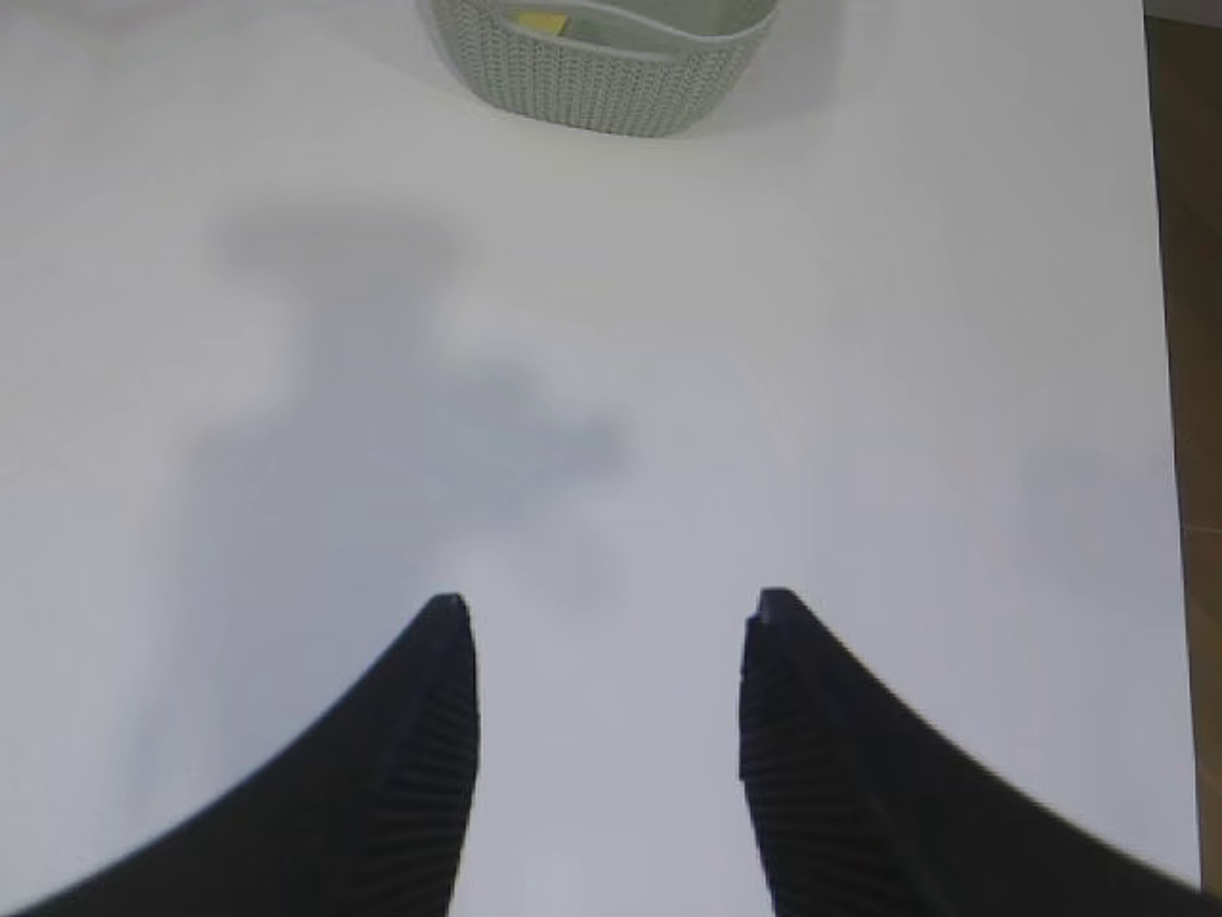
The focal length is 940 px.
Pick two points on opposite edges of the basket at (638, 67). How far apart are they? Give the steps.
True size ≈ 12.8 cm
Opposite edges: (459, 68), (743, 68)
Apparent size = 743 - 459 = 284 px
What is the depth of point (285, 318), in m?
0.406
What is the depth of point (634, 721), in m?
0.378
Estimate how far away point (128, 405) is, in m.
0.388
